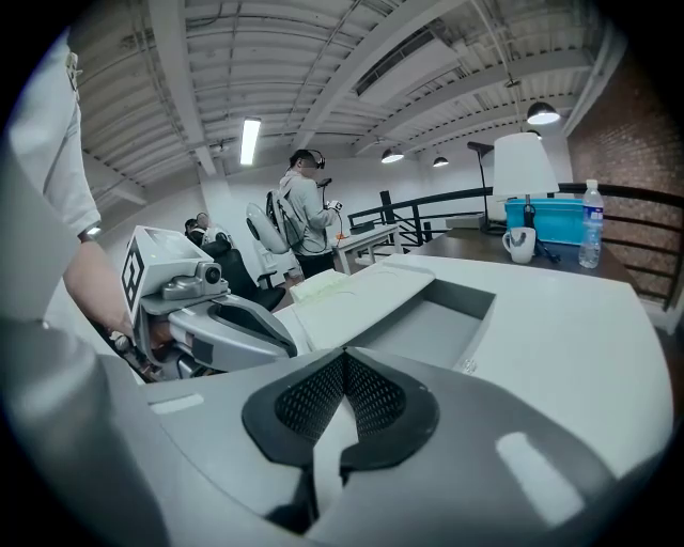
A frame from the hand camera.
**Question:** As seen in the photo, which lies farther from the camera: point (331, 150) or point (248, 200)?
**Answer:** point (331, 150)

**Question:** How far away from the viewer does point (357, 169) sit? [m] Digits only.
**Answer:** 3.87

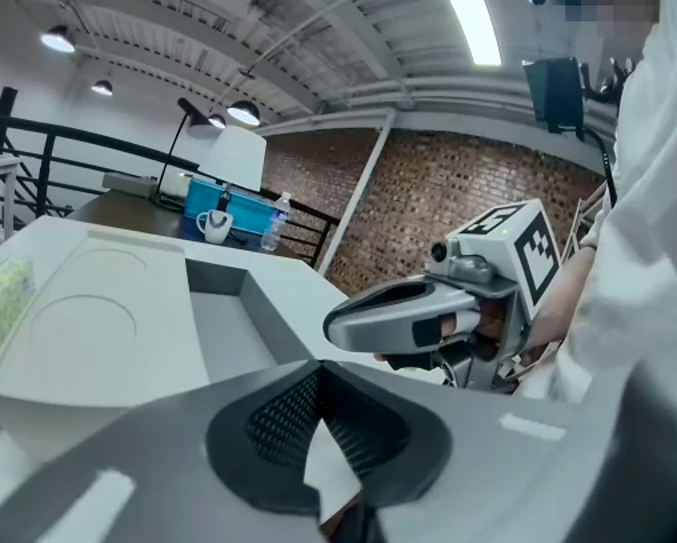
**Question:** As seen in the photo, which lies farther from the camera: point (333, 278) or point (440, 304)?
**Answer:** point (333, 278)

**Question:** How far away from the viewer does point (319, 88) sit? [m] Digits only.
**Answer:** 2.66

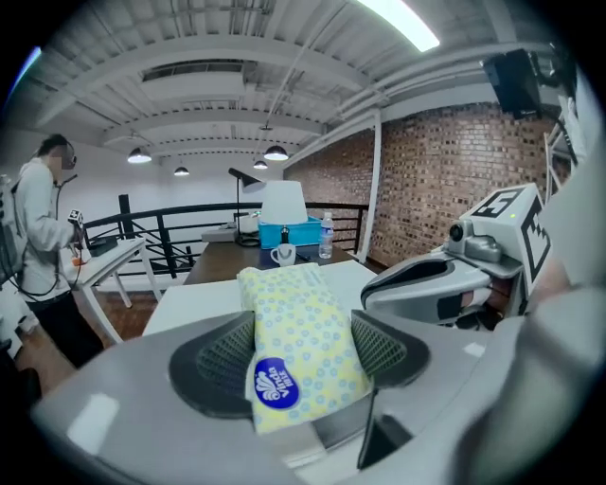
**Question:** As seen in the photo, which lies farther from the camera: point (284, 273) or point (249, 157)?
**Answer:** point (249, 157)

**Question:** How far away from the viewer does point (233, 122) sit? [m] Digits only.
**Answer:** 2.41

